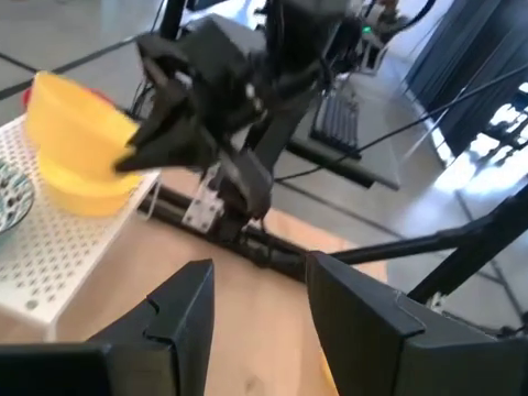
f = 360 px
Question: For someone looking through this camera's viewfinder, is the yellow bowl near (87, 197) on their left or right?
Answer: left

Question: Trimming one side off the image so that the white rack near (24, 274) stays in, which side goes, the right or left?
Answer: right

